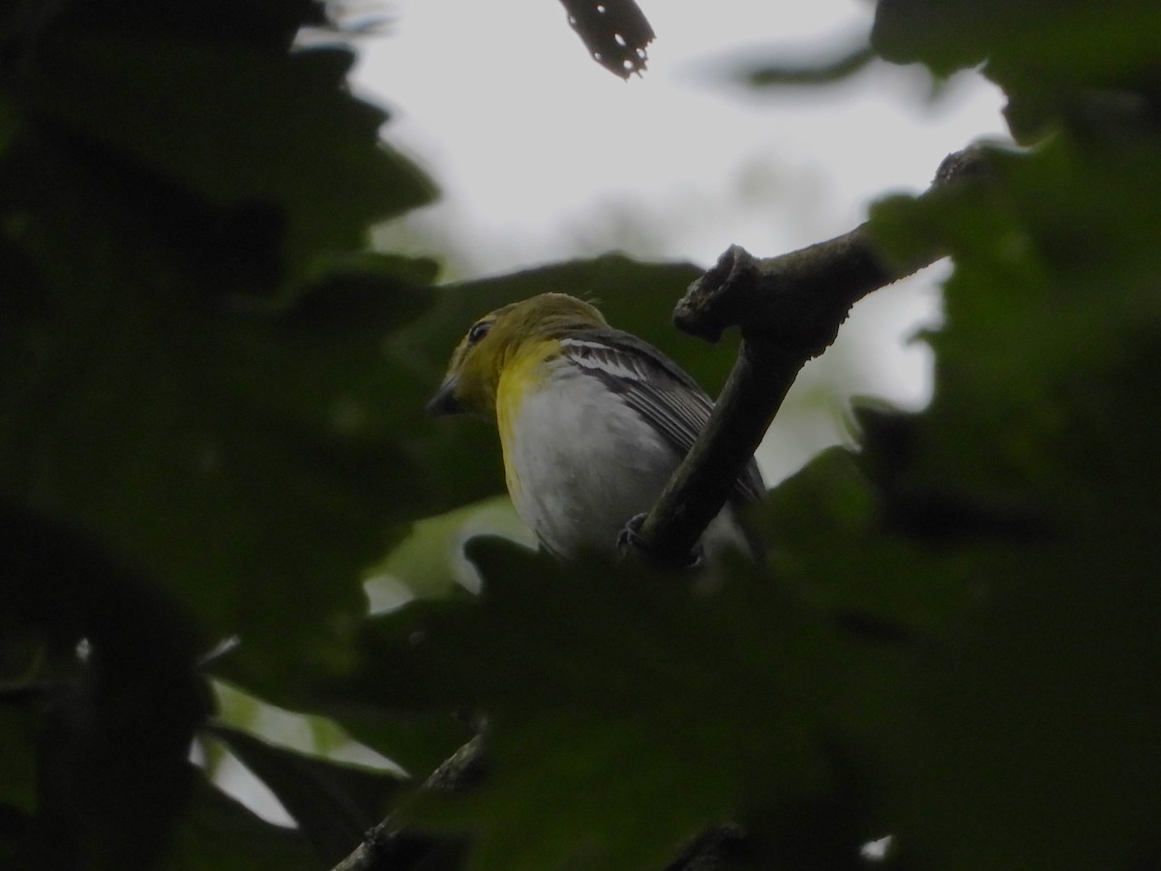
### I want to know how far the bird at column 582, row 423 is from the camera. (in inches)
19.0 inches

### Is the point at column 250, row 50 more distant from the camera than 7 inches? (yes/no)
yes

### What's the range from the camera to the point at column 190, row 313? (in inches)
9.7 inches

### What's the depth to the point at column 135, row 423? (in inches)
9.7 inches

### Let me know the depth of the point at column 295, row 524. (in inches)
9.7 inches

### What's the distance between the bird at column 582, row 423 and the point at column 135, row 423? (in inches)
9.6 inches

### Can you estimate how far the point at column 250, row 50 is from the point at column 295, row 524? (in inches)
2.2 inches

